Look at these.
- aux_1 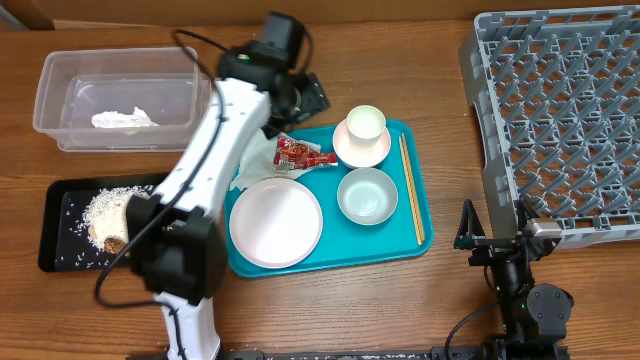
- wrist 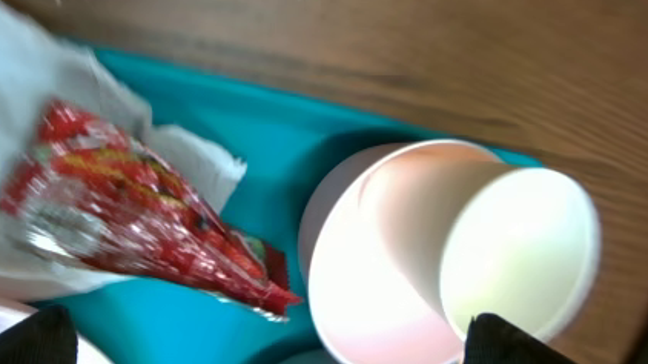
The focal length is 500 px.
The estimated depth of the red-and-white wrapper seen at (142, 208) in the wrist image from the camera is 19.5 centimeters.
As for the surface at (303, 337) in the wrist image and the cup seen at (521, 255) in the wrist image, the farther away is the surface at (303, 337) in the wrist image.
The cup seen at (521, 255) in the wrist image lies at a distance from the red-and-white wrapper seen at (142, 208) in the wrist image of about 15.1 centimeters.
